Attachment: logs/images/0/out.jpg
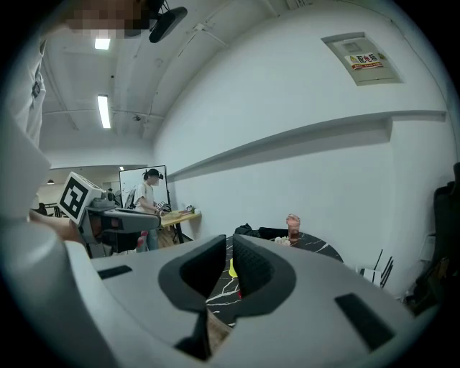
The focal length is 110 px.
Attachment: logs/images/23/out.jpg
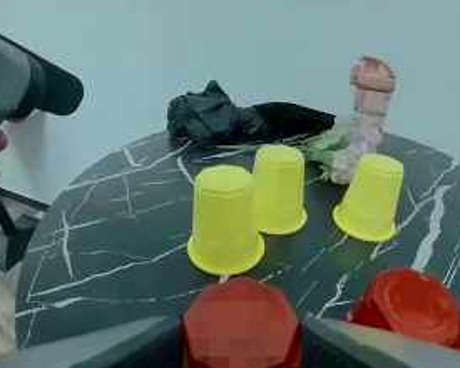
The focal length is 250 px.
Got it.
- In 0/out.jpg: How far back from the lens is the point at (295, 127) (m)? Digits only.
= 0.59
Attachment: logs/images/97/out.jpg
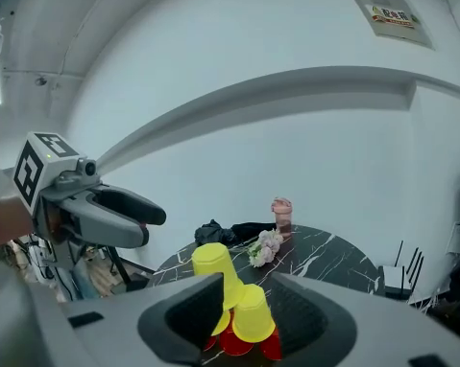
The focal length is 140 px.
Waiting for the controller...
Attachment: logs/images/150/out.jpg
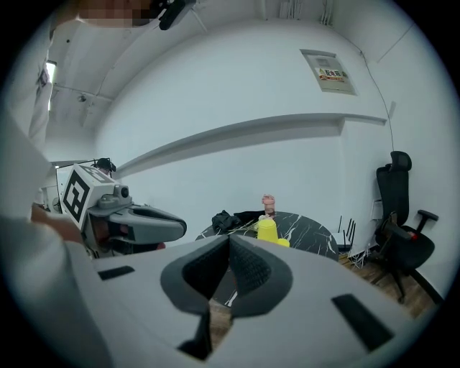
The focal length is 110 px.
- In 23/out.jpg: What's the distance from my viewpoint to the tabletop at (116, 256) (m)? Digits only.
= 0.23
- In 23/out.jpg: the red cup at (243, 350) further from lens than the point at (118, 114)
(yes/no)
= no
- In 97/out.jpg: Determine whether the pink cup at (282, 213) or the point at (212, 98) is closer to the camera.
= pink cup at (282, 213)
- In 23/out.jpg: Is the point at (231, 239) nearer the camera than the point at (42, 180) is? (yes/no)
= yes
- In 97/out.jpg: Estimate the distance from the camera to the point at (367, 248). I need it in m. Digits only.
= 0.57
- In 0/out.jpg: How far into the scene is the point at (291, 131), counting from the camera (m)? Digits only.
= 0.65
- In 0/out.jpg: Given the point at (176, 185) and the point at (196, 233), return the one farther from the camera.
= point at (176, 185)
